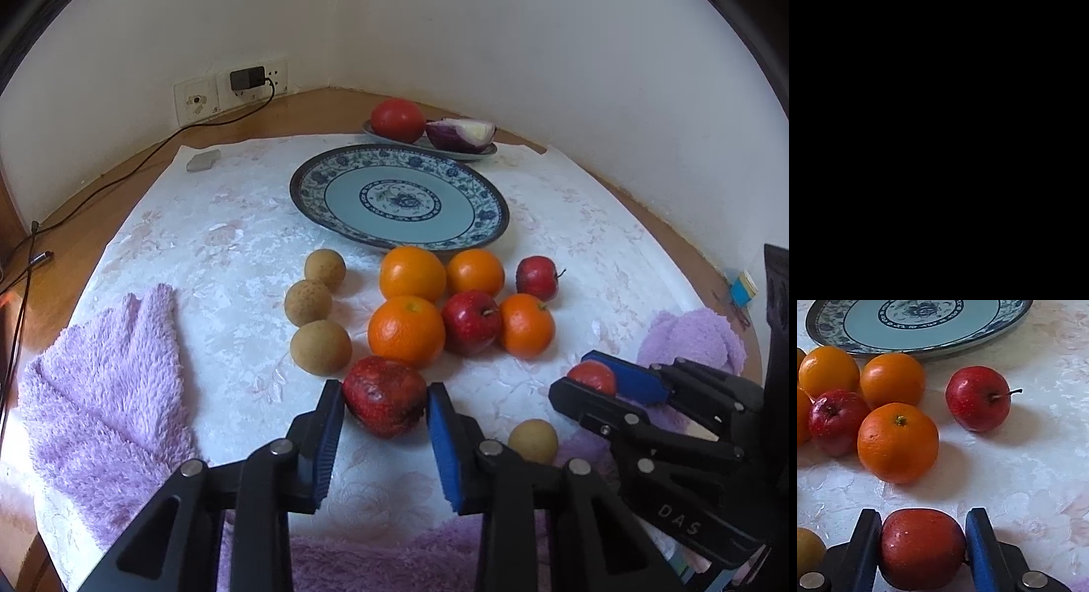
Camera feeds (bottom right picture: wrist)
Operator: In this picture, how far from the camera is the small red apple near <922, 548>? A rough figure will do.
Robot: ~10 cm
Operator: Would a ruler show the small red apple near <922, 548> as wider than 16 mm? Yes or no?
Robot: Yes
